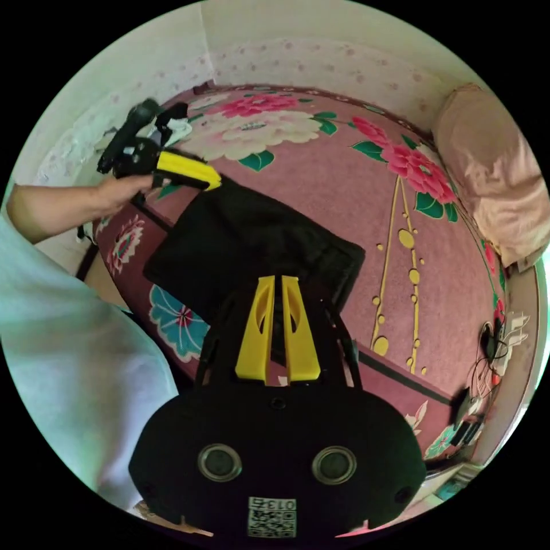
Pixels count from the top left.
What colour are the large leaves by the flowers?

The leaves are green.

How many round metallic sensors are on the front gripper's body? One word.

Two

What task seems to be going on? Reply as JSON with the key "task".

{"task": "handling a dark cloth item on a bed with grippers"}

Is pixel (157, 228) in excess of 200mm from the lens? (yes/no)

yes

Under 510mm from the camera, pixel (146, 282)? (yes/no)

yes

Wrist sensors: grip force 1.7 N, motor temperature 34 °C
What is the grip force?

1.7 N

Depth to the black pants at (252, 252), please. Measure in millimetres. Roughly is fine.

344

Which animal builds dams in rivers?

The beaver

